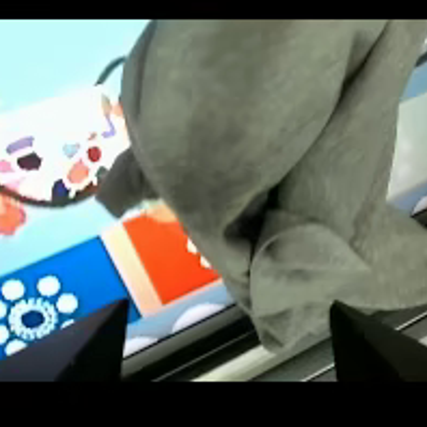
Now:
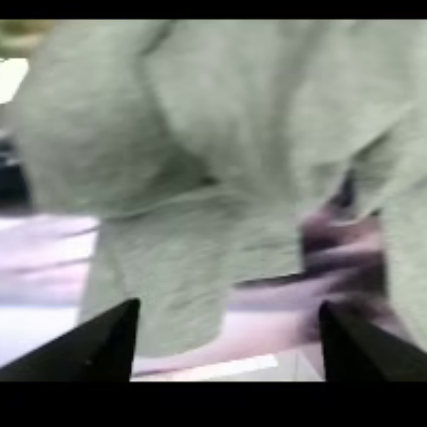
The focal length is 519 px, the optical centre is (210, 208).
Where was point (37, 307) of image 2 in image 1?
out of view
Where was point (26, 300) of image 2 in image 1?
out of view
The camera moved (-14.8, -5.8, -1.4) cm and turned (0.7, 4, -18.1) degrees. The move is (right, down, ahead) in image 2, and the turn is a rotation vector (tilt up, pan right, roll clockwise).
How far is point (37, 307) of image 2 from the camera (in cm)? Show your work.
Match in image 1: out of view, so can't triangulate
Depth by eye ≈ 30.5 cm
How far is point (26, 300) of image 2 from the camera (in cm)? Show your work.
Match in image 1: out of view, so can't triangulate
Depth by eye ≈ 30.1 cm
